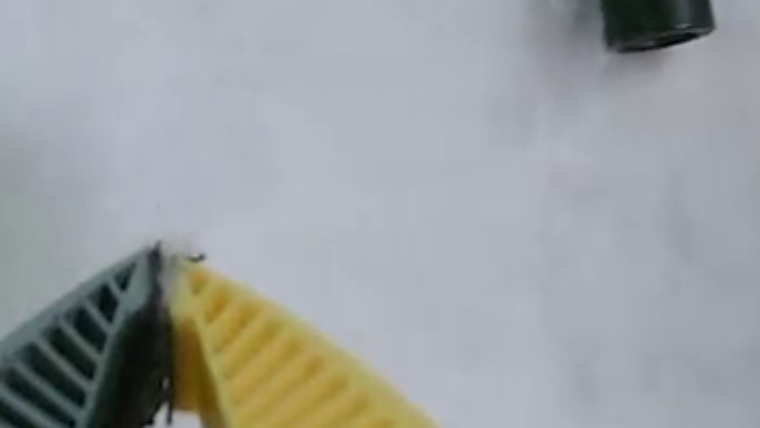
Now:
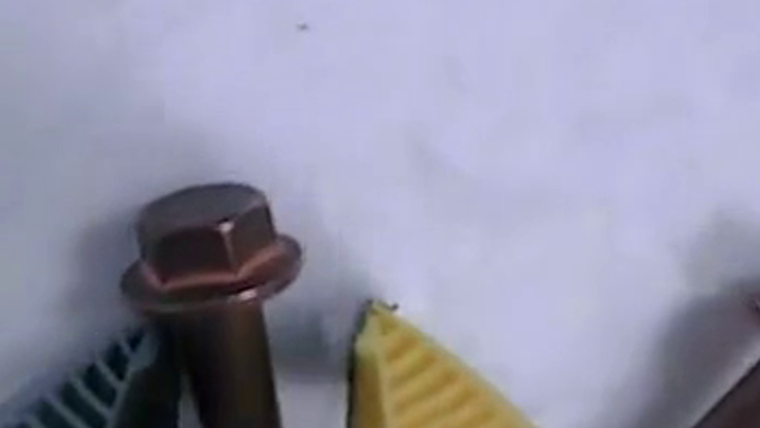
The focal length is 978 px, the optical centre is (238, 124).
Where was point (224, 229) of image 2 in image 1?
out of view
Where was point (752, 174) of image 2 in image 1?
out of view
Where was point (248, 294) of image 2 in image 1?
out of view
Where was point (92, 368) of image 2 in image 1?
on the gripper
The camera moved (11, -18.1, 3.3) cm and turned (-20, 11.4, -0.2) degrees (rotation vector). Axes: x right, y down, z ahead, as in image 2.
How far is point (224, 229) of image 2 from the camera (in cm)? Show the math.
Match in image 1: out of view, so can't triangulate
Estimated depth ≈ 10.6 cm
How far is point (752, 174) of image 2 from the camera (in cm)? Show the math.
Match in image 1: out of view, so can't triangulate
Estimated depth ≈ 12.8 cm
